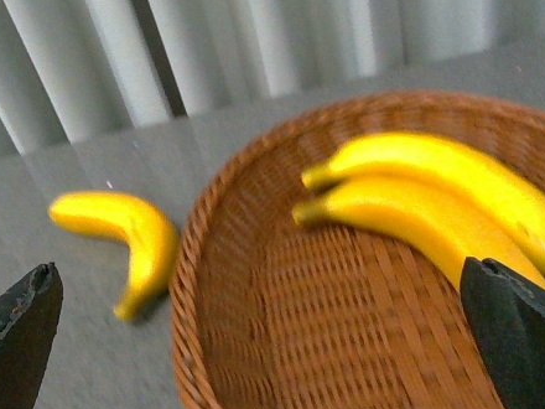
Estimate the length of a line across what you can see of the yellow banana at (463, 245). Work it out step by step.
Actual span ≈ 13.7 cm
Endpoints: (330, 190), (544, 279)
Span in pixels = sqrt((544 - 330)^2 + (279 - 190)^2) = 232 px
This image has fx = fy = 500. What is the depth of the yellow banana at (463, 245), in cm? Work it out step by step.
Depth = focal length * actual span / span in pixels = 500 * 13.7 / 232 = 29.5 cm
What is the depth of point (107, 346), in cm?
34.3
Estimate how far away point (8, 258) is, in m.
0.474
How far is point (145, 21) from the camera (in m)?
0.612
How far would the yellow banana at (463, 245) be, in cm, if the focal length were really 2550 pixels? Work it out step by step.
Depth = focal length * actual span / span in pixels = 2550 * 13.7 / 232 = 150.6 cm
